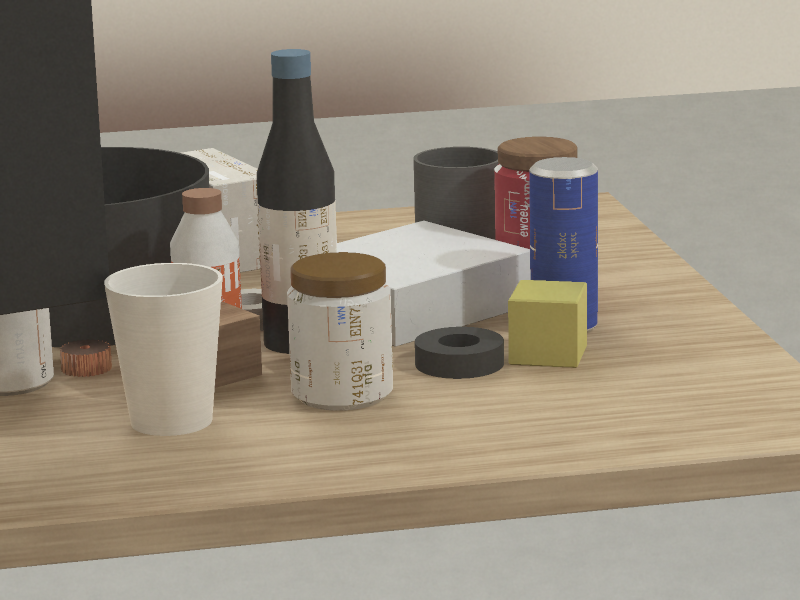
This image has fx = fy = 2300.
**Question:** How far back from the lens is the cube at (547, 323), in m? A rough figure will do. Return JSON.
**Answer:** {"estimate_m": 1.7}

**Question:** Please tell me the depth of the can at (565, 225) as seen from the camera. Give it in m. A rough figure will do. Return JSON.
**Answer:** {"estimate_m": 1.8}

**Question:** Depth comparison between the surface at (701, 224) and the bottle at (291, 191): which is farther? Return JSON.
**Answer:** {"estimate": "surface at (701, 224)"}

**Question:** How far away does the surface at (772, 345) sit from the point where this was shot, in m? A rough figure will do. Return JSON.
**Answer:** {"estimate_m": 1.8}

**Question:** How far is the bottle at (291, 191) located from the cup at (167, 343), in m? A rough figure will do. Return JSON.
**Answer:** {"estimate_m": 0.2}

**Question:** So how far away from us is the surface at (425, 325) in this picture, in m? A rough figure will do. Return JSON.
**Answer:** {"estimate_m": 1.8}

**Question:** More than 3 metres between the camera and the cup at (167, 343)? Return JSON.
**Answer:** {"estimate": false}

